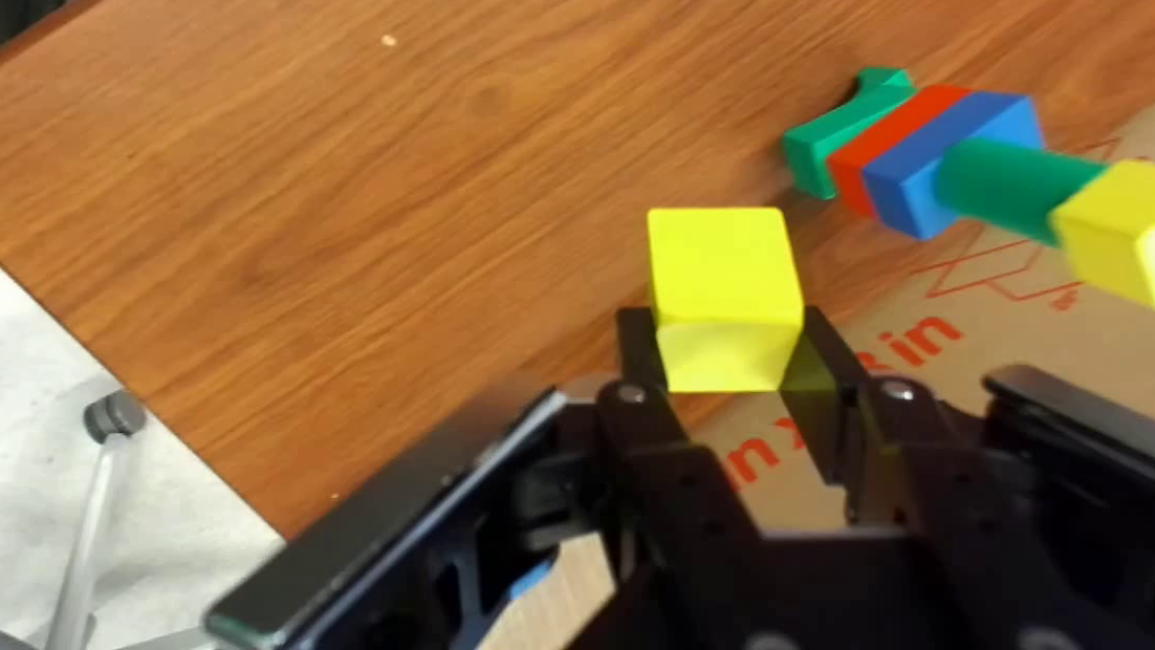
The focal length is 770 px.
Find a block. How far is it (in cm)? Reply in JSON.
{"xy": [727, 297], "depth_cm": 16.5}
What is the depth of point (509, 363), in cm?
40.2
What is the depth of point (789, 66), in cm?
39.1
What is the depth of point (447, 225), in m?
0.371
